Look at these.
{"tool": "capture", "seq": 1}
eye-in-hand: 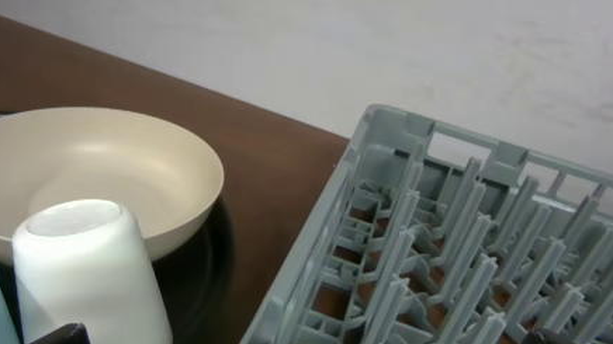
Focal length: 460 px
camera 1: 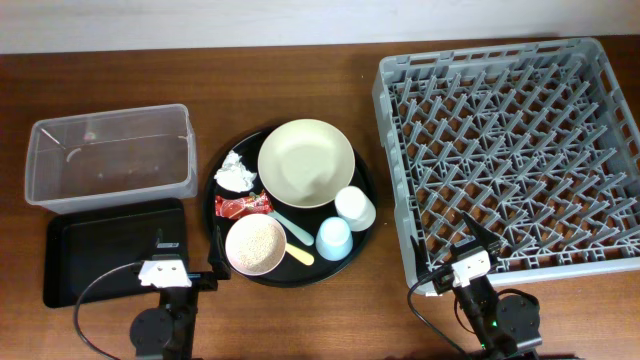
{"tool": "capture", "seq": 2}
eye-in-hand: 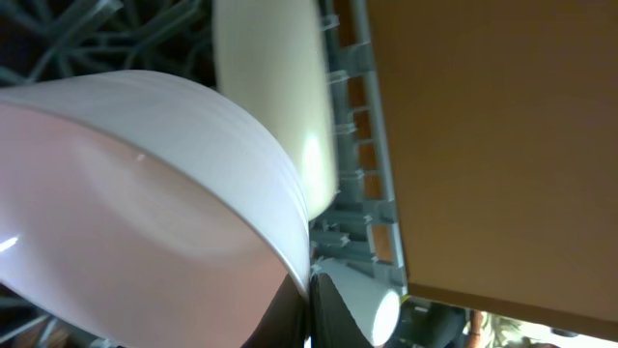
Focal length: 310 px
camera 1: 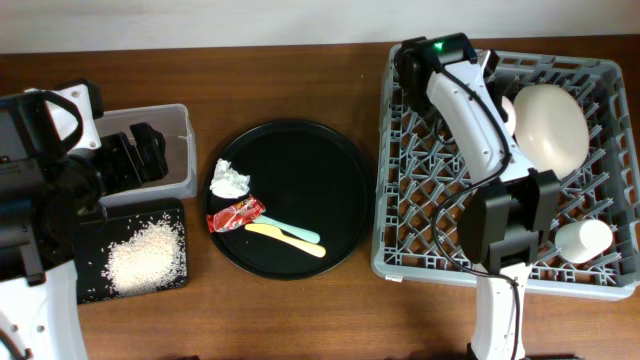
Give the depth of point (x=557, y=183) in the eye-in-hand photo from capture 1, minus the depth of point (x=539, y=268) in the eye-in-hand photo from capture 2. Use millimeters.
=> -125 mm
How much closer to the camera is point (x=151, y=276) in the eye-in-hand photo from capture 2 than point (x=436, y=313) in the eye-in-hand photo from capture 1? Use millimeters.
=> 208 mm
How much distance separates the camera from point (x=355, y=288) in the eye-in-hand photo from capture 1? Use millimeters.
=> Around 342 mm
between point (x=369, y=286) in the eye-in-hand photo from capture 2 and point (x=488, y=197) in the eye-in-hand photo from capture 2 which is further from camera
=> Point (x=488, y=197) in the eye-in-hand photo from capture 2
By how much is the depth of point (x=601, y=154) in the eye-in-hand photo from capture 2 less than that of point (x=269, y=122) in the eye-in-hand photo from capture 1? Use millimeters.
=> 178 mm
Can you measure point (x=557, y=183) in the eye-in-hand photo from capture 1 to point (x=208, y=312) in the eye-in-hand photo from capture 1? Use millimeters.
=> Around 354 mm
